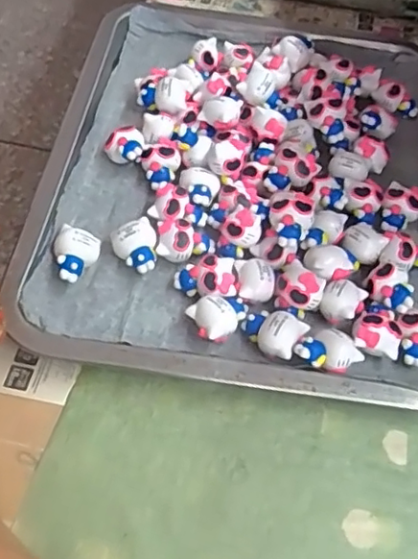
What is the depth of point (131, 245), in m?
0.346
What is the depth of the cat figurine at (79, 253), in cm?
34.8
